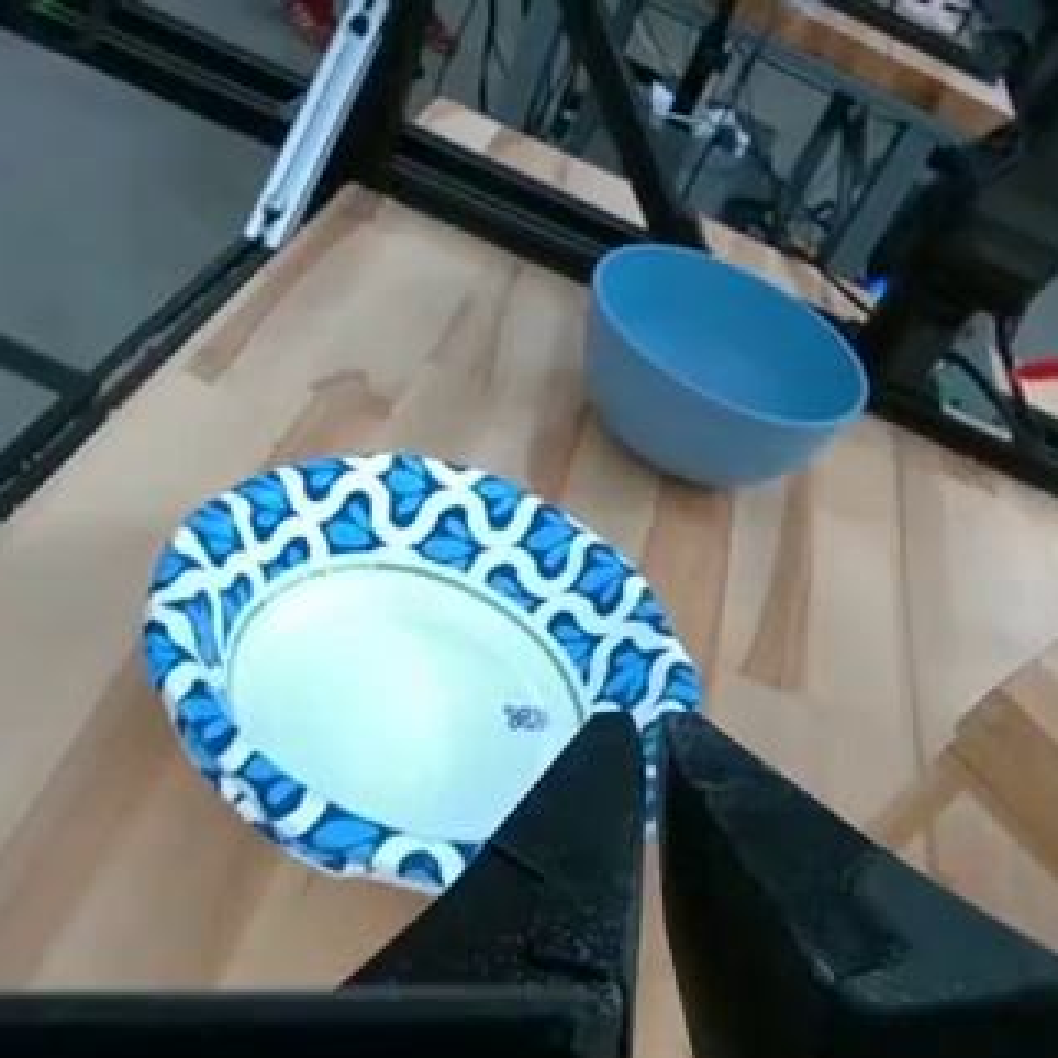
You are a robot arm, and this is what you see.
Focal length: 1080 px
The horizontal direction the patterned bowl at pixel (397, 621) must move in the image to reach the blue bowl at pixel (690, 344) is right.
In image terms, the vertical direction the blue bowl at pixel (690, 344) must move to reach the patterned bowl at pixel (397, 621) is down.
the depth move for the patterned bowl at pixel (397, 621) to reach the blue bowl at pixel (690, 344), relative to the camera, is farther
